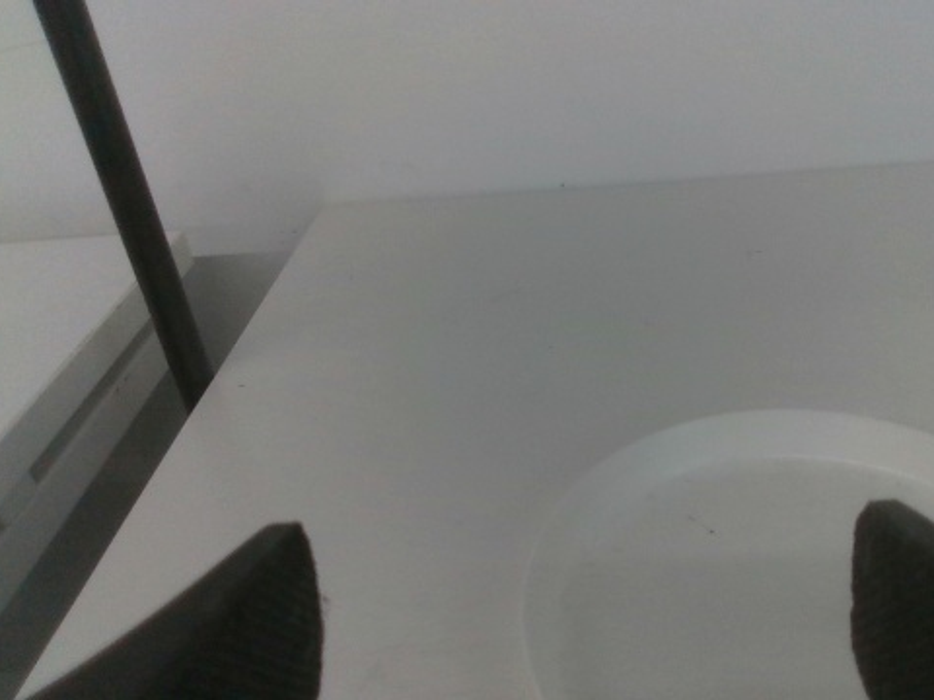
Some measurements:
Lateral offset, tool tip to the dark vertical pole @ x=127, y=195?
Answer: Left 196 millimetres.
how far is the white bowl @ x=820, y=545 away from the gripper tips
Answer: 216 millimetres.
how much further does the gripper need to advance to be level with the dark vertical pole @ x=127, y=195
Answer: 289 millimetres.
